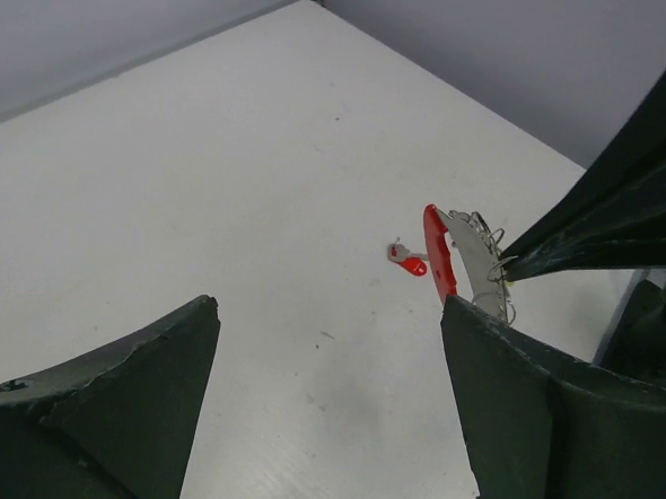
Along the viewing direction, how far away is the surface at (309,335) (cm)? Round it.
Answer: 45 cm
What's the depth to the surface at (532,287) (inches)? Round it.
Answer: 21 in
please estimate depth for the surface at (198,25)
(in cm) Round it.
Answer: 70 cm
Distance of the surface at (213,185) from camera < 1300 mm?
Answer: yes
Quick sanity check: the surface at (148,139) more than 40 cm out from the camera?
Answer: yes
